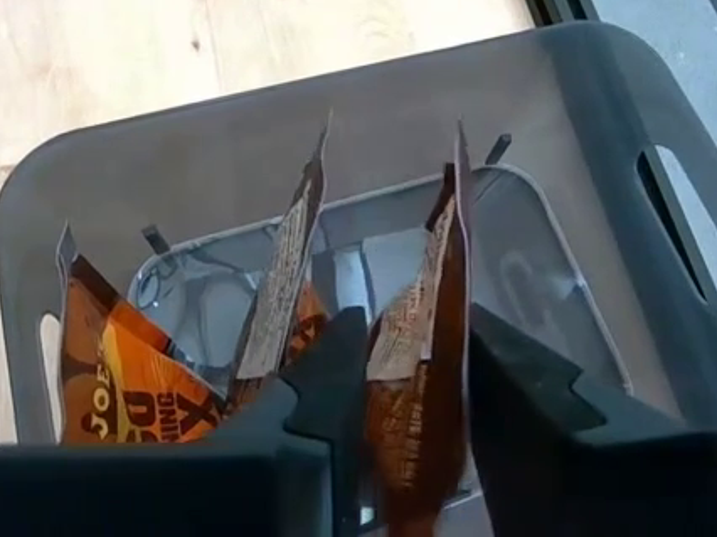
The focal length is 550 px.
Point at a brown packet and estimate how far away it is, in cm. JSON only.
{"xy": [414, 413], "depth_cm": 8.5}
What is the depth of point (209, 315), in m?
0.207
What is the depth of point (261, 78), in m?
0.248
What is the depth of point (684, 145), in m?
0.170
